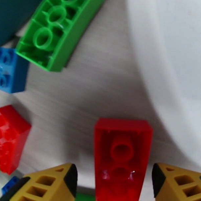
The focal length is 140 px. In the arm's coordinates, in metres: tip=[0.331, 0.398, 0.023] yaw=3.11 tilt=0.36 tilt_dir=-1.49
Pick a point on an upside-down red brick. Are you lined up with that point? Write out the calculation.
Upside-down red brick: at (123, 155)
Where the gripper would land: (120, 171)
Gap right in the image ≈ 0.001 m
Gap up in the image ≈ 0.020 m
Image right, in the arm's axes = (cos(yaw), sin(yaw)) = (cos(3.11), sin(3.11)) = (-1.000, 0.032)
Image up, in the arm's axes = (-sin(yaw), cos(yaw)) = (-0.032, -1.000)
Move = gap right × image right + gap up × image up = 0.001 × (-1.000, 0.032) + 0.020 × (-0.032, -1.000) = (-0.002, -0.020) m
New position = tip + move = (0.331, 0.398) + (-0.002, -0.020) = (0.329, 0.378) m
Distance to move = √((-0.002)² + (-0.020)²) = 0.02010 m
Lined up (within 0.02 m)? 0.02010 ≥ 0.02, so no
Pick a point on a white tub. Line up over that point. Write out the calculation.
White tub: at (200, 82)
Where the gripper would land: (120, 171)
Gap right in the image ≈ 0.056 m
Gap up in the image ≈ 0.063 m
Image right, in the arm's axes = (cos(yaw), sin(yaw)) = (cos(3.11), sin(3.11)) = (-1.000, 0.032)
Image up, in the arm's axes = (-sin(yaw), cos(yaw)) = (-0.032, -1.000)
Move = gap right × image right + gap up × image up = 0.056 × (-1.000, 0.032) + 0.063 × (-0.032, -1.000) = (-0.058, -0.061) m
New position = tip + move = (0.331, 0.398) + (-0.058, -0.061) = (0.273, 0.337) m
Distance to move = √((-0.058)² + (-0.061)²) = 0.084 m
Lined up to begin with (within 0.02 m)? 0.084 ≥ 0.02, so no
